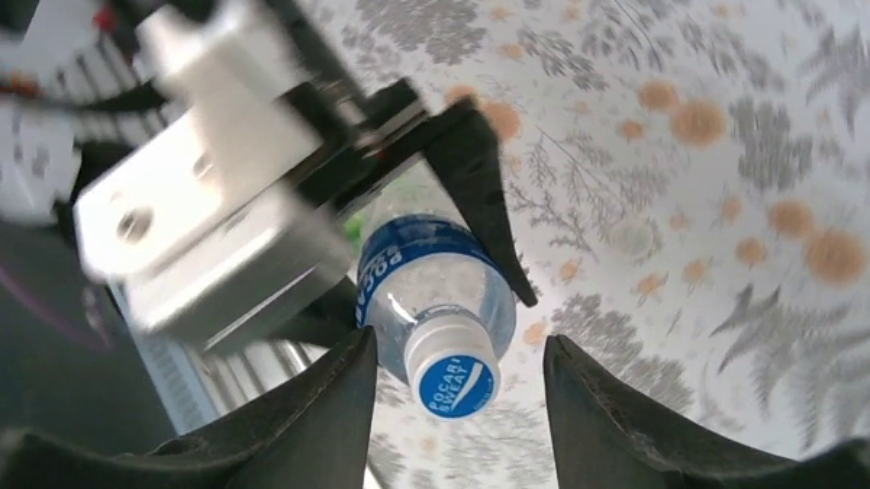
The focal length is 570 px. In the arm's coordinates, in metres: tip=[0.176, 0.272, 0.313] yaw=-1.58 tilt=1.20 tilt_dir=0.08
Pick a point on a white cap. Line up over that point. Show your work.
White cap: at (453, 370)
Going straight down, the gripper lands at: (486, 364)
Gap right in the image ~ -0.011 m
Gap up in the image ~ -0.002 m
Image right, in the arm's axes = (cos(yaw), sin(yaw)) = (cos(-1.58), sin(-1.58)) = (-0.009, -1.000)
Image up, in the arm's axes = (-sin(yaw), cos(yaw)) = (1.000, -0.009)
Move = gap right * image right + gap up * image up = -0.011 * (-0.009, -1.000) + (-0.002) * (1.000, -0.009) = (-0.002, 0.011) m
New position = tip + move = (0.176, 0.272) + (-0.002, 0.011) = (0.174, 0.283) m
Length of the move = sqrt((-0.002)**2 + 0.011**2) = 0.011 m
Lined up before moving (within 0.02 m)? 0.011 < 0.02, so yes
